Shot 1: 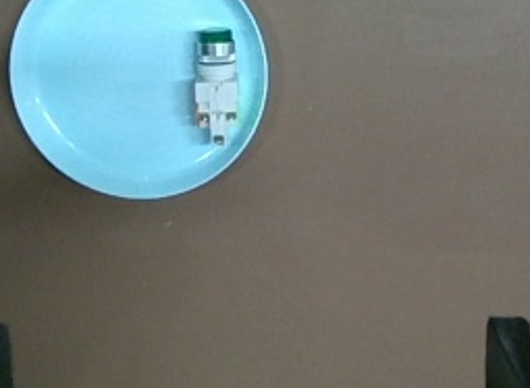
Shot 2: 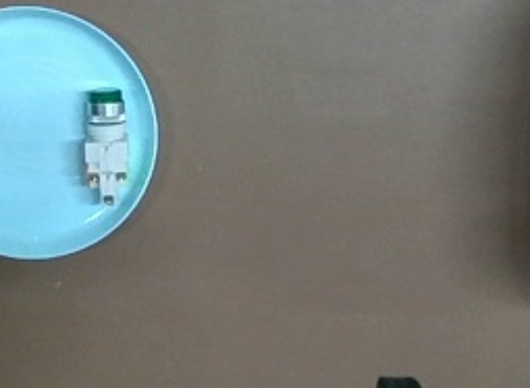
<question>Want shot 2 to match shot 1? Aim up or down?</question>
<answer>down</answer>
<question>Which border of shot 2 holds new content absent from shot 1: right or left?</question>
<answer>right</answer>
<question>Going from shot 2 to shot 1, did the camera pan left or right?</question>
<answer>left</answer>
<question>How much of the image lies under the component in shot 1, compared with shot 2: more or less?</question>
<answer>more</answer>
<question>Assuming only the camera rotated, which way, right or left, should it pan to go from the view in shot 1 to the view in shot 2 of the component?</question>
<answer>right</answer>
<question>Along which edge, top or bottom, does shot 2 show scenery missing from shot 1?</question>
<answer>top</answer>
